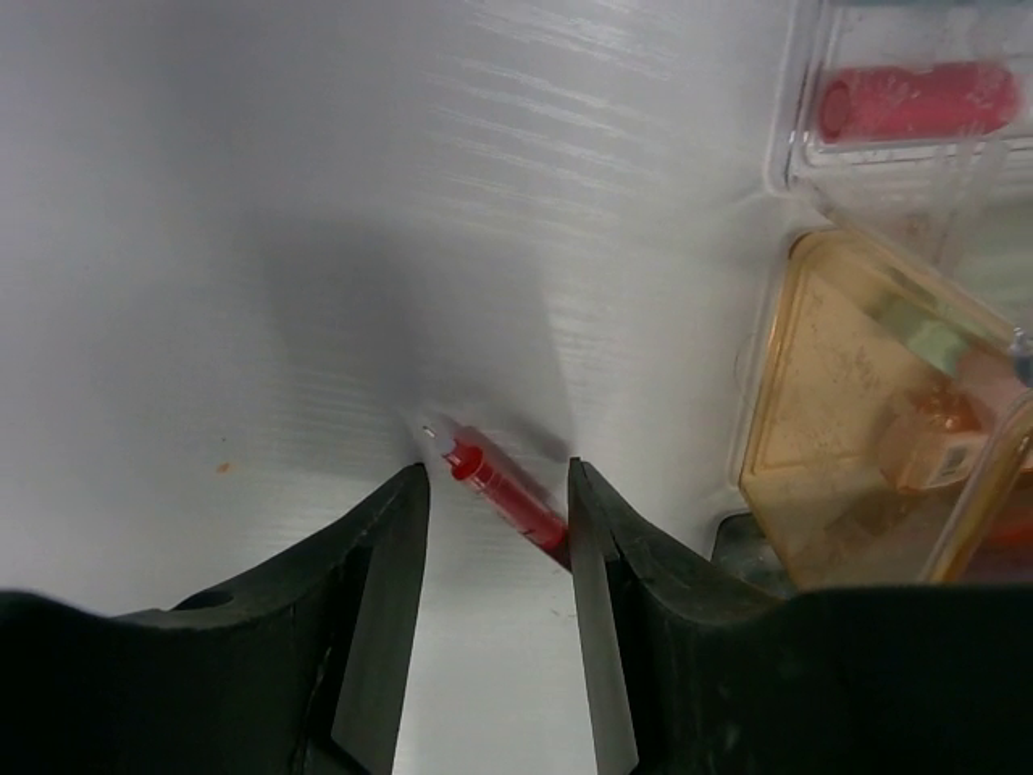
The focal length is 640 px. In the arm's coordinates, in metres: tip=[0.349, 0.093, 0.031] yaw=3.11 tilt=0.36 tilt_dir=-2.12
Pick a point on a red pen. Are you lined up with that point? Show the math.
Red pen: at (478, 467)
Where the gripper would land: (496, 471)
Offset right in the picture ≈ -0.004 m
Offset up in the picture ≈ 0.003 m
Picture right, in the arm's axes = (cos(yaw), sin(yaw)) = (cos(3.11), sin(3.11)) = (-1.000, 0.032)
Picture up, in the arm's axes = (-sin(yaw), cos(yaw)) = (-0.032, -1.000)
Move = offset right × picture right + offset up × picture up = -0.004 × (-1.000, 0.032) + 0.003 × (-0.032, -1.000) = (0.004, -0.003) m
New position = tip + move = (0.349, 0.093) + (0.004, -0.003) = (0.353, 0.090) m
Distance to move = √(0.004² + (-0.003)²) = 0.005 m
Lined up (within 0.02 m)? 0.005 < 0.02, so yes
